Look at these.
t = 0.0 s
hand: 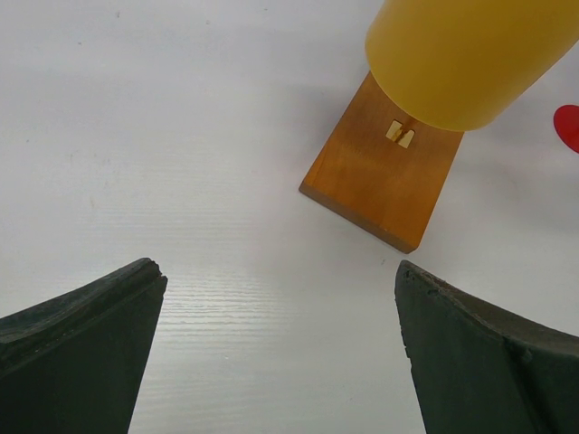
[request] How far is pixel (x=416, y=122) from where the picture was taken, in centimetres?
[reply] 40.8cm.
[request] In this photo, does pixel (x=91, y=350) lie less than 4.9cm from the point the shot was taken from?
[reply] No.
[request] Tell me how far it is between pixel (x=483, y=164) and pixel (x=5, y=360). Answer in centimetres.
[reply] 45.4cm.
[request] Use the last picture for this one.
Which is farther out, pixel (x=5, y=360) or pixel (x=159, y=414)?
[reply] Pixel (x=159, y=414).
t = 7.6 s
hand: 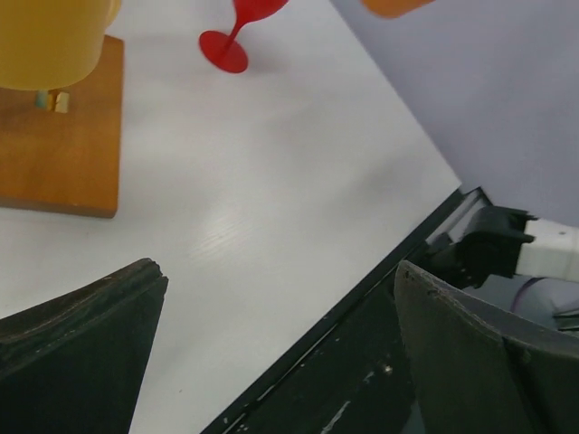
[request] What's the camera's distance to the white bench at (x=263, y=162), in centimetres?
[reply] 49.7cm.
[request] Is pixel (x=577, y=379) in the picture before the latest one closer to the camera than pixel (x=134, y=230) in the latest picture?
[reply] Yes.
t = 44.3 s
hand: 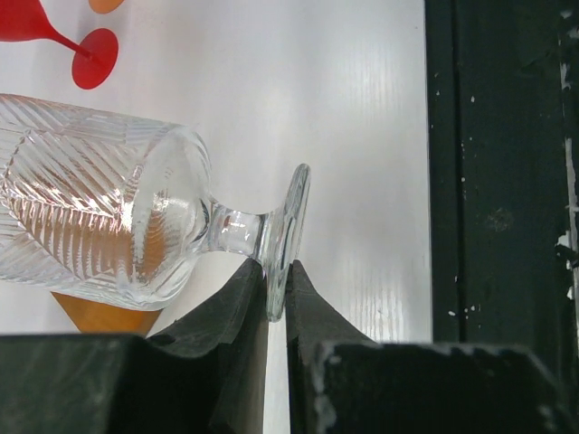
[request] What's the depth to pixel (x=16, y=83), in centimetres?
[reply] 51.7cm.
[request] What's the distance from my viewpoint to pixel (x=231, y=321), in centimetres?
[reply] 8.7cm.
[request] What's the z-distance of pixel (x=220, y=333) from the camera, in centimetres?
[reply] 7.9cm.
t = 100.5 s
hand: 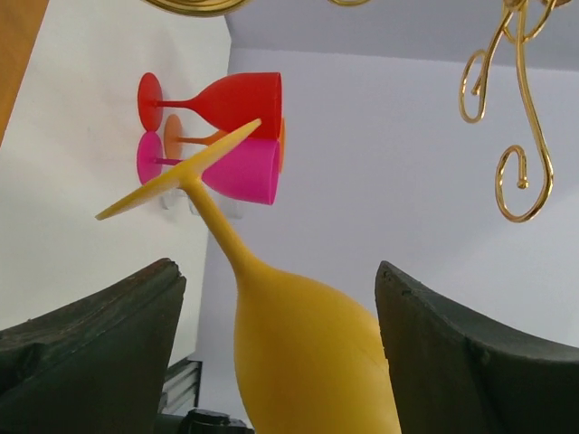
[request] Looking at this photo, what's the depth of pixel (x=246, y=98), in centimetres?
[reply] 46.0cm.
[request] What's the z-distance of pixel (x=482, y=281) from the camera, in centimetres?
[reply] 85.8cm.
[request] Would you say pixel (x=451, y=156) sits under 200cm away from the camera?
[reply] Yes.
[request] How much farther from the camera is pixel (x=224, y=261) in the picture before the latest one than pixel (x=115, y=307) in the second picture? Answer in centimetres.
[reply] 22.7cm.
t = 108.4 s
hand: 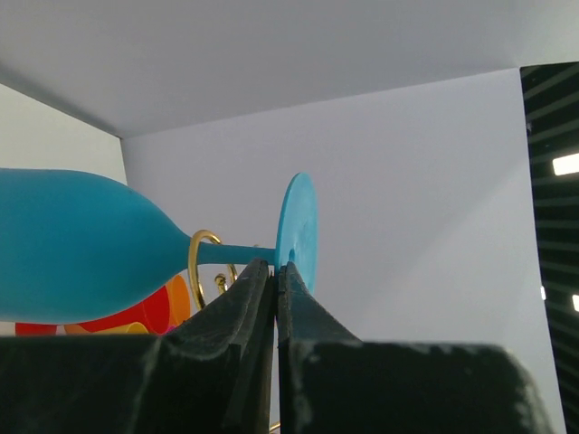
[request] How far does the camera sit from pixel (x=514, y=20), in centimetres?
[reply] 66.4cm.
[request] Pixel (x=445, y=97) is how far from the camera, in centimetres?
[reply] 91.4cm.
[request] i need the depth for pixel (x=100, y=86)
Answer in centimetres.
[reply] 64.1cm.
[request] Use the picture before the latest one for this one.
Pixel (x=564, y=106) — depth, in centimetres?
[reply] 90.3cm.
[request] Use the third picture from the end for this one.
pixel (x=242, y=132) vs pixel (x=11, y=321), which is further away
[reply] Pixel (x=11, y=321).
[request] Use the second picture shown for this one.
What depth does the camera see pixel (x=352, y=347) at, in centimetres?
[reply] 44.8cm.
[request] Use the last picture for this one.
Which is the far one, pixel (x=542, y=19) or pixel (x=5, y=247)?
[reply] Pixel (x=542, y=19).
